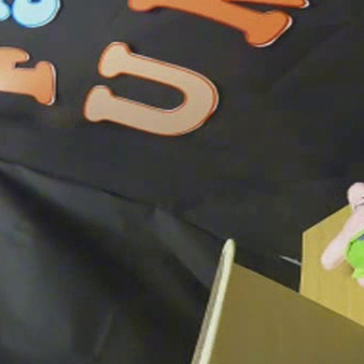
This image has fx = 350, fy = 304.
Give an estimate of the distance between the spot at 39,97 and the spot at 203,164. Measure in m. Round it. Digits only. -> 0.45
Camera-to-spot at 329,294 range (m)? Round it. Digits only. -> 0.55
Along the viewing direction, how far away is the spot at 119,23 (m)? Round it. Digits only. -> 0.64
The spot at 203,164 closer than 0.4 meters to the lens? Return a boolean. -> false
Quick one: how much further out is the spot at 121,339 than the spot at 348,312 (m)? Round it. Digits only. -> 0.30
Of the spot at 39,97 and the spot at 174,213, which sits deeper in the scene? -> spot at 174,213
